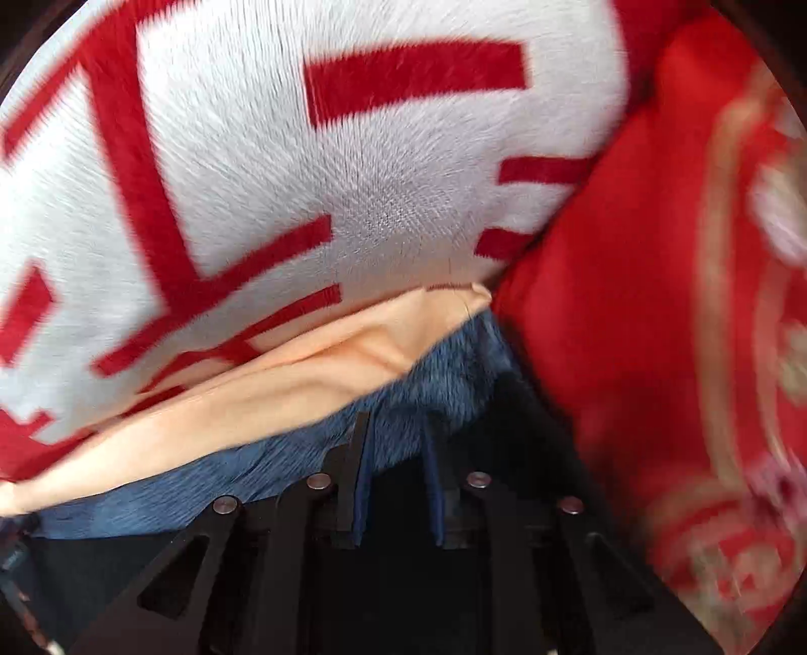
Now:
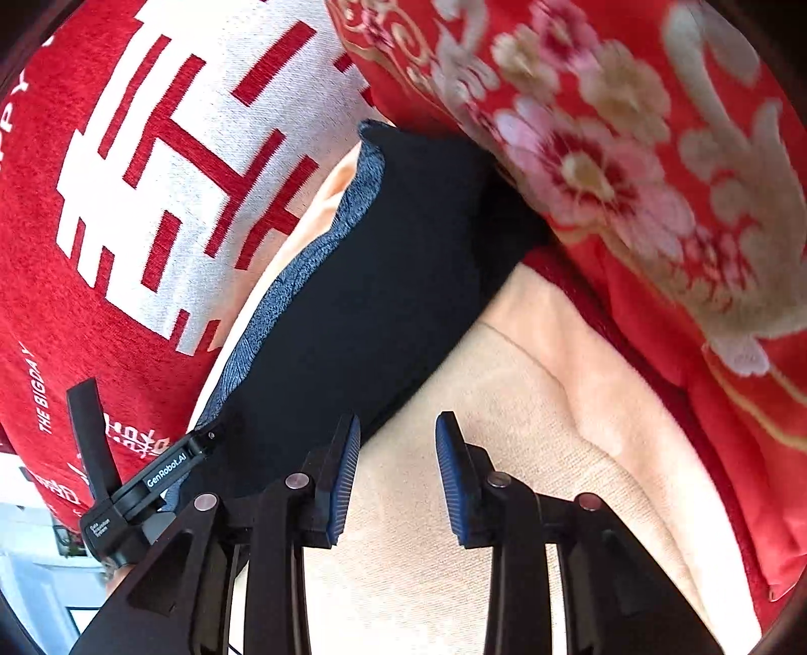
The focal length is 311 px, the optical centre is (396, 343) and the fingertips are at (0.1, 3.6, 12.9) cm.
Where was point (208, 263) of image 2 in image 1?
[96, 380]
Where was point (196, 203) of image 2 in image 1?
[102, 292]
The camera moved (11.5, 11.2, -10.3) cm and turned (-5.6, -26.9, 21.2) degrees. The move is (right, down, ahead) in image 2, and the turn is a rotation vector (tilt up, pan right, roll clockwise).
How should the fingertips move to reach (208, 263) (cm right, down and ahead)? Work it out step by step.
In image 1: (96, 380)
Lens distortion: too large to triangulate
Depth by eye ≈ 21.7 cm
Right of the camera ≈ -15.5 cm
Down from the camera ≈ -6.6 cm
Offset = (right, down, depth) − fingertips = (-15.5, -6.6, 21.7) − (0.1, 3.6, 12.9) = (-15.6, -10.2, 8.8) cm
Between the fingers? no
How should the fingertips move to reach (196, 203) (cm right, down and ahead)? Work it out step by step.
In image 1: (102, 292)
Lens distortion: too large to triangulate
Depth by eye ≈ 18.2 cm
Right of the camera ≈ -15.1 cm
Down from the camera ≈ -10.6 cm
Offset = (right, down, depth) − fingertips = (-15.1, -10.6, 18.2) − (0.1, 3.6, 12.9) = (-15.2, -14.2, 5.3) cm
Between the fingers? no
